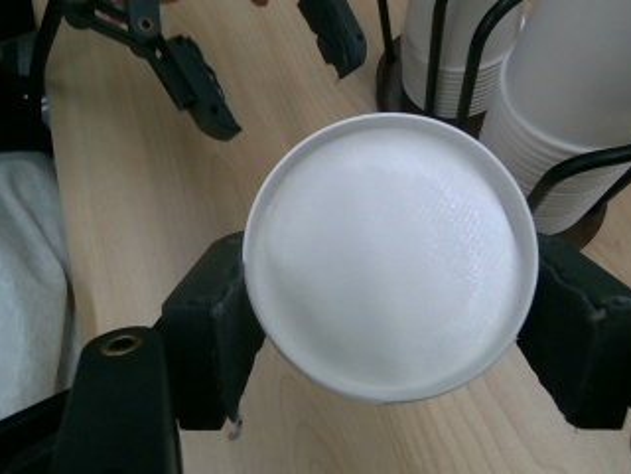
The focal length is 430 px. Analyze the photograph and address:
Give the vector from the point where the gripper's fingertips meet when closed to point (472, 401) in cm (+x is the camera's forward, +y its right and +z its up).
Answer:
(13.0, 7.3, -8.9)

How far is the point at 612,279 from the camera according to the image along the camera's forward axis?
73mm

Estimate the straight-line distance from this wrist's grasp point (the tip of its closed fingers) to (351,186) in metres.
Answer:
0.031

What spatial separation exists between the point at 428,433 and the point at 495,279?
0.194m

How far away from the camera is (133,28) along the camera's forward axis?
168 mm

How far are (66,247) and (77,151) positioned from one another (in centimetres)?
8.3

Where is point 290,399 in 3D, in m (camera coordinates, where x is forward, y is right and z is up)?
(0.263, -0.014, -0.099)

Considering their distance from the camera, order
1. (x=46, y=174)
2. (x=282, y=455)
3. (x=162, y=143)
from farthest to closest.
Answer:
(x=46, y=174) → (x=162, y=143) → (x=282, y=455)

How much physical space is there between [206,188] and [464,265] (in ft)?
0.898

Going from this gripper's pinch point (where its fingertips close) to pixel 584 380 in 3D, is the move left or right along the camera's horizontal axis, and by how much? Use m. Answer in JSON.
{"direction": "right", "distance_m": 0.028}

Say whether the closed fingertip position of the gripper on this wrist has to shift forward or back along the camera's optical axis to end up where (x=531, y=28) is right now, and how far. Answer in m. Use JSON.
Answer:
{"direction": "forward", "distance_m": 0.050}

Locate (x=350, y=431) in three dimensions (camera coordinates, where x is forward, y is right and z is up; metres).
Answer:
(0.250, 0.021, -0.114)

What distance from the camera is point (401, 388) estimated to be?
78mm

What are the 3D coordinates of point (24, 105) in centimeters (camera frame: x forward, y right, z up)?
(40.5, -26.0, 11.8)

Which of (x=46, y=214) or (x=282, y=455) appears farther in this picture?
(x=46, y=214)

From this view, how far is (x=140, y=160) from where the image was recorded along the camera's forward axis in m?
0.350

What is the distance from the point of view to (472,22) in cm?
22.4

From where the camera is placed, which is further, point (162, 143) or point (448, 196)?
point (162, 143)

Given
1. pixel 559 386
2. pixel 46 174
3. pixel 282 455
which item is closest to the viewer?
pixel 559 386

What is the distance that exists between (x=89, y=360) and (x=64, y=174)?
0.345 meters

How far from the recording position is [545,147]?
0.575ft

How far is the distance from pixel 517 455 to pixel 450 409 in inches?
1.65

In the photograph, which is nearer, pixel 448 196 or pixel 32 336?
pixel 448 196

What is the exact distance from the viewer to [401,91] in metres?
0.311

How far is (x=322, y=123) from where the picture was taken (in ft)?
1.080

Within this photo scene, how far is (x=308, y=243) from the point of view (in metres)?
0.087
